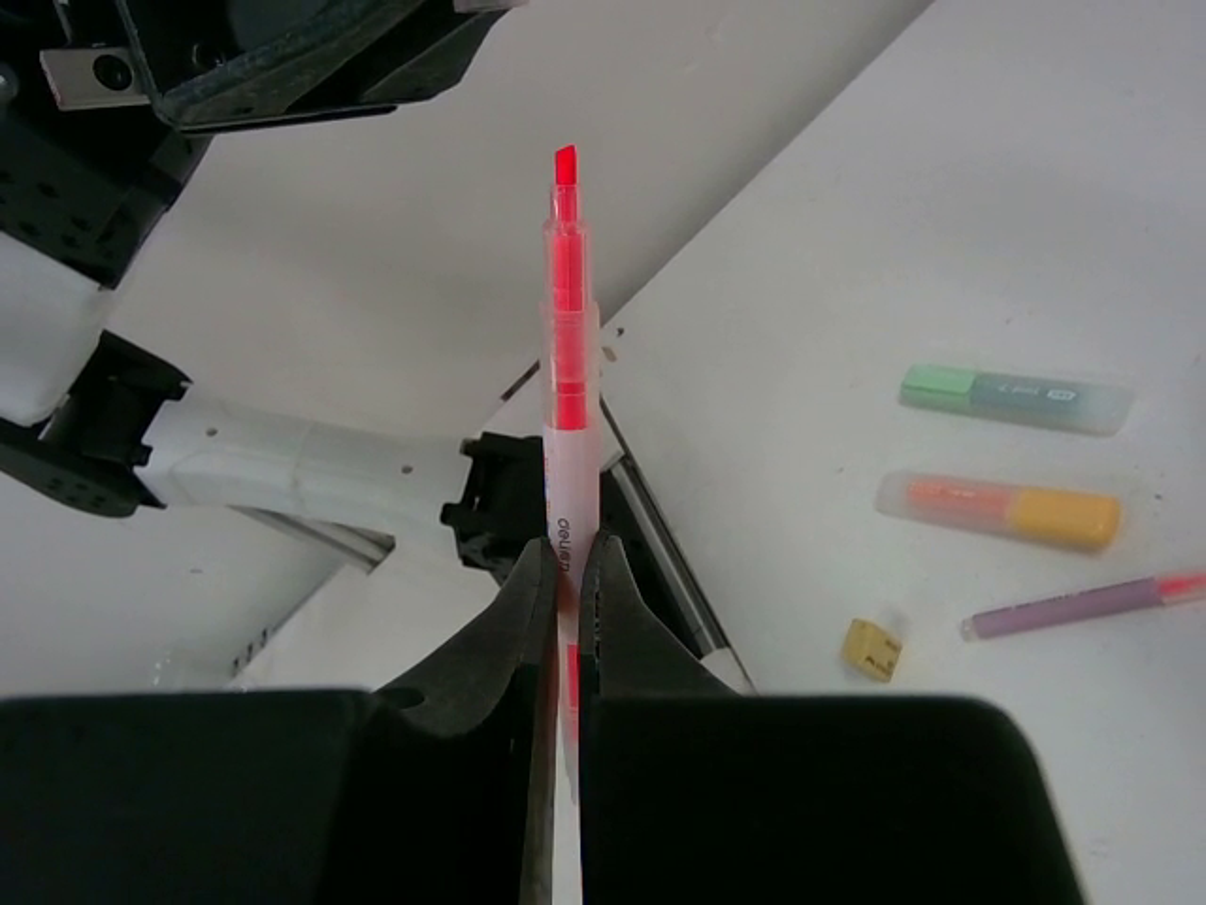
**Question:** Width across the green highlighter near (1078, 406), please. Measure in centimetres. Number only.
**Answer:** 2.5

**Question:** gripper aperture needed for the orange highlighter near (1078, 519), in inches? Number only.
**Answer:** 1.0

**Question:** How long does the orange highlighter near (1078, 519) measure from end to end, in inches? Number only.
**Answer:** 4.7

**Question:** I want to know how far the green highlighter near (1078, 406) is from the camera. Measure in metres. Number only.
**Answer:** 0.368

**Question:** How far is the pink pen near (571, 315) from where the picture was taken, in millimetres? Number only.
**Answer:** 122

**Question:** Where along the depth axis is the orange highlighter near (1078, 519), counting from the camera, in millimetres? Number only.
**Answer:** 335

